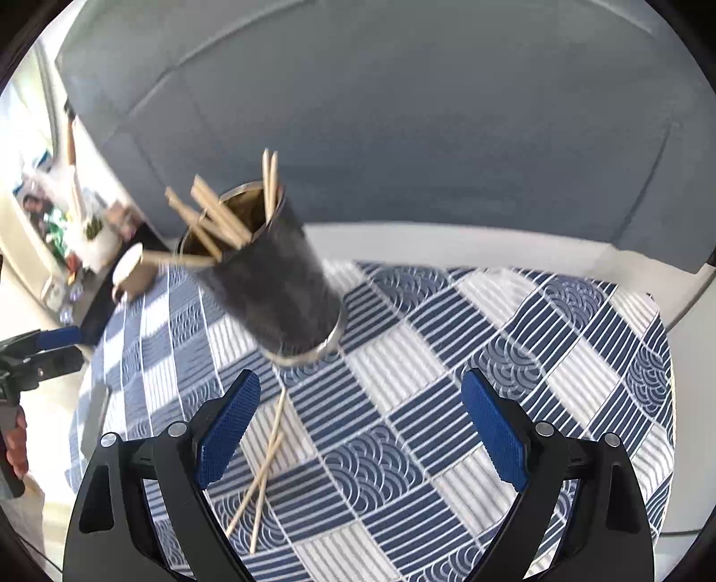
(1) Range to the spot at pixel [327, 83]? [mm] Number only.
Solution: 215
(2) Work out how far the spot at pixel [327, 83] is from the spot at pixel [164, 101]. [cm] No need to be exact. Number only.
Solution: 25
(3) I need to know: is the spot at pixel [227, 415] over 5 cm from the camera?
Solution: Yes.
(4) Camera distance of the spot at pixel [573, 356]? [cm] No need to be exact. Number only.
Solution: 22
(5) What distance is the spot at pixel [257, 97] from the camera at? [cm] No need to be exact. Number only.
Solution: 24
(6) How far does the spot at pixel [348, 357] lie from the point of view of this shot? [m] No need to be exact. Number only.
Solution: 0.28
